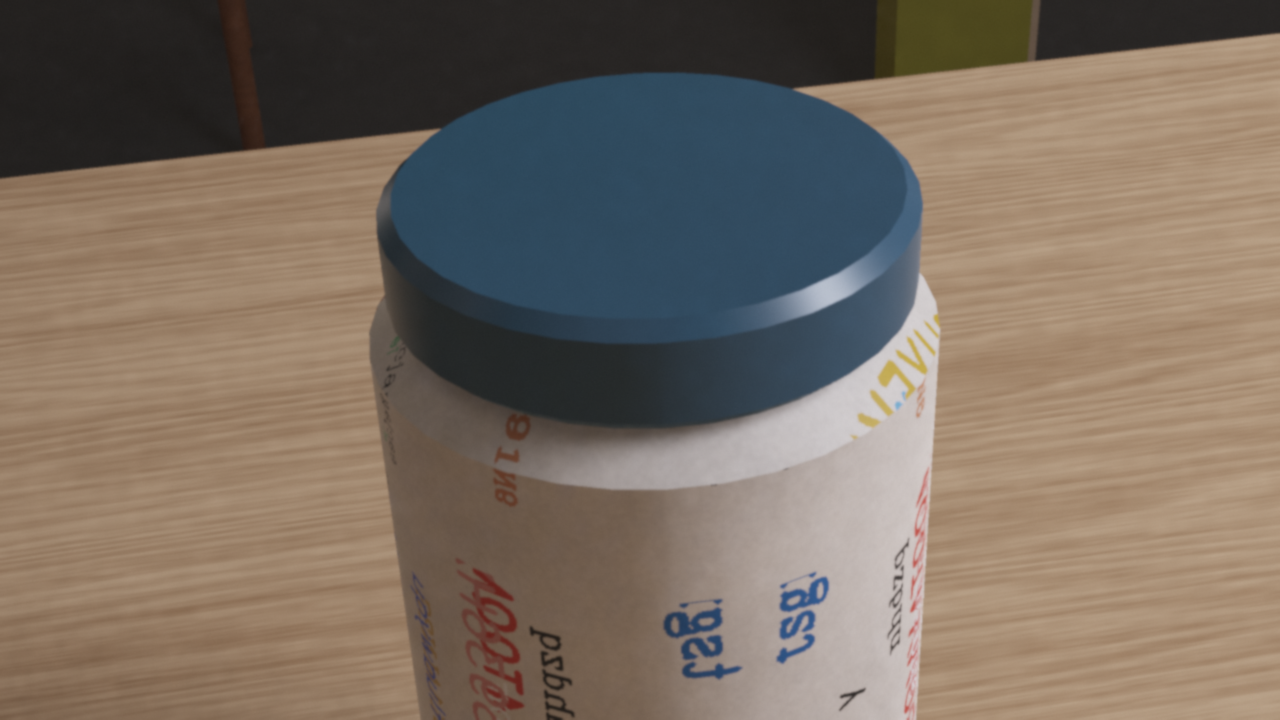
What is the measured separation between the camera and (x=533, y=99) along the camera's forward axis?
252 millimetres

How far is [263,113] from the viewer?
2458 mm

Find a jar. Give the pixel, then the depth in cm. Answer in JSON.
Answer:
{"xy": [658, 406], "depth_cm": 20.9}

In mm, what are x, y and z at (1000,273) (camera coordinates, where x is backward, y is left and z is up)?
(-484, -94, 23)

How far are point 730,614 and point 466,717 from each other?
0.147 ft

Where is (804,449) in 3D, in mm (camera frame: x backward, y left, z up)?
(-215, -19, -10)

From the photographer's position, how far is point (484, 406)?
21.9 cm

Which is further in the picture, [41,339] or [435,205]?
[41,339]

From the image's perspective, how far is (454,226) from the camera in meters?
0.224

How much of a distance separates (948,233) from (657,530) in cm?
30.4

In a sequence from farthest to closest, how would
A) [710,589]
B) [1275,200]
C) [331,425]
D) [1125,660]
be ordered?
[1275,200] > [331,425] > [1125,660] > [710,589]

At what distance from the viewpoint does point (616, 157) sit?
23.7cm

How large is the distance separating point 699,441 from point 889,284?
0.029 m

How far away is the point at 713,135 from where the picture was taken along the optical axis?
24.1cm

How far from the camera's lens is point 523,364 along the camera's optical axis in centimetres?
20.9

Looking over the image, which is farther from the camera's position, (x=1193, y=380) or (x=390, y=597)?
(x=1193, y=380)

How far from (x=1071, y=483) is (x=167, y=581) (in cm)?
19.7

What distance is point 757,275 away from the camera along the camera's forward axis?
21.1 cm
